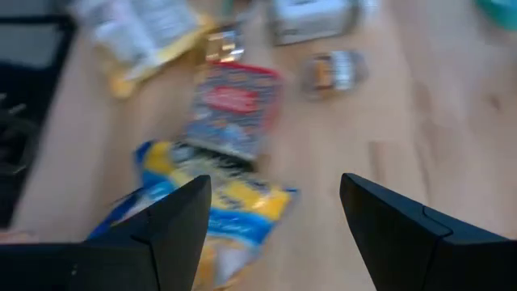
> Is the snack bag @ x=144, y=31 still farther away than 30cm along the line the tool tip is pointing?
no
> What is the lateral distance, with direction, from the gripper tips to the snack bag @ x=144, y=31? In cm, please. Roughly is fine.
left: 12
